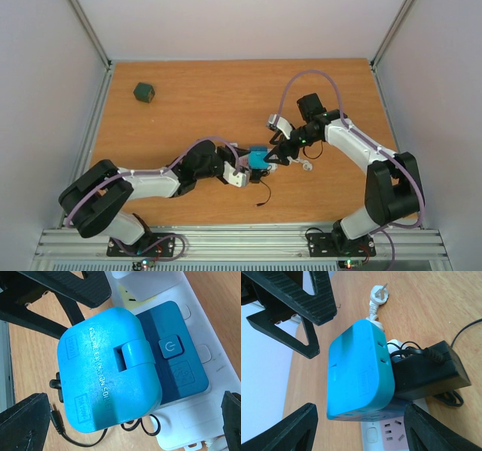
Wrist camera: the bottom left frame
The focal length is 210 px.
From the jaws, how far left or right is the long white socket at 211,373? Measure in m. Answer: right by 0.061
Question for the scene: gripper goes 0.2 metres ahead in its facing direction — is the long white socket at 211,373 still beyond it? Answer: No
